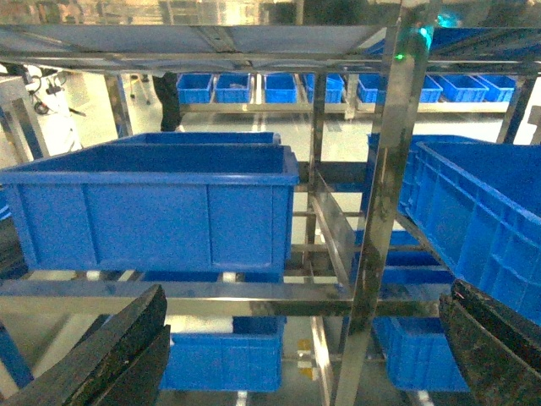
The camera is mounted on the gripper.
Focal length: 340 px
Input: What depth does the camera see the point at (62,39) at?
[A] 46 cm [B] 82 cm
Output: [A] 46 cm
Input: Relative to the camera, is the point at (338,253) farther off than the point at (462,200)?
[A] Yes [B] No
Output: [A] Yes
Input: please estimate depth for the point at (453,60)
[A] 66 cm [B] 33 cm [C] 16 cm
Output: [A] 66 cm
